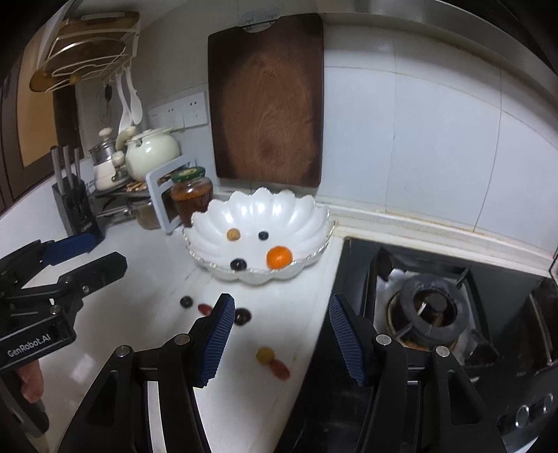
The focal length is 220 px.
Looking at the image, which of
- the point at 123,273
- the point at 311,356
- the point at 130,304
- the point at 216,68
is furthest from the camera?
the point at 216,68

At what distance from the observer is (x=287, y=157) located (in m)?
0.436

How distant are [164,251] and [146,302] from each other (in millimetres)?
152

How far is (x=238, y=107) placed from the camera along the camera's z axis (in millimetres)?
406

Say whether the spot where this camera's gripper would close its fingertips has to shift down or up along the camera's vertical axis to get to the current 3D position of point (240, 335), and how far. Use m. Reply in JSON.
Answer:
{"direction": "down", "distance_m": 0.099}

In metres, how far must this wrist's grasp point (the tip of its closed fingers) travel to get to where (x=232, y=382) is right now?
0.179

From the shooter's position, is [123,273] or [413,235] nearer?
[123,273]

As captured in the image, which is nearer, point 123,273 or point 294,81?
point 123,273

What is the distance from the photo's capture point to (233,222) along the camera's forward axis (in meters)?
0.489

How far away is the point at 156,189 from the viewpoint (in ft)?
1.382

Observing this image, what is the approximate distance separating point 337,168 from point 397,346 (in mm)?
431

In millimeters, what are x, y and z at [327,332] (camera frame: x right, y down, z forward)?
(64, 129, 274)

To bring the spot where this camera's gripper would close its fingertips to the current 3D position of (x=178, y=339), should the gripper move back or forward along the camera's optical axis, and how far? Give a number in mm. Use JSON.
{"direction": "back", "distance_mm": 57}

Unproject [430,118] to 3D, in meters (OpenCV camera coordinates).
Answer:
(0.294, -0.240, 0.299)

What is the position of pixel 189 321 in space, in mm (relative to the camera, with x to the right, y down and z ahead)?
(-143, 128, 296)

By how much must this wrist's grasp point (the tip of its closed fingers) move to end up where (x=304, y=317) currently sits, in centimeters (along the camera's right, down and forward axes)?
(3.3, 7.9, 17.2)

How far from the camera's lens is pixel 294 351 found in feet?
0.843

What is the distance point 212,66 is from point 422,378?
587 millimetres

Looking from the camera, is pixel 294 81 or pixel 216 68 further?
pixel 216 68

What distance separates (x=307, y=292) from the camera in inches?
13.42

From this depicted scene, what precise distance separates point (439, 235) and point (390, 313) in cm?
28.0

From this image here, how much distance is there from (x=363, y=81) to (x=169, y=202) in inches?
20.14

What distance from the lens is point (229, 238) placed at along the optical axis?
1.463ft

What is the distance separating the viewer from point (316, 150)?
0.403 m

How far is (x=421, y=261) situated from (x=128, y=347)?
0.386 metres

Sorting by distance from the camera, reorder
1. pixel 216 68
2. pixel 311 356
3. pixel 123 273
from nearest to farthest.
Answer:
pixel 123 273, pixel 311 356, pixel 216 68

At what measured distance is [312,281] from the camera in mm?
361
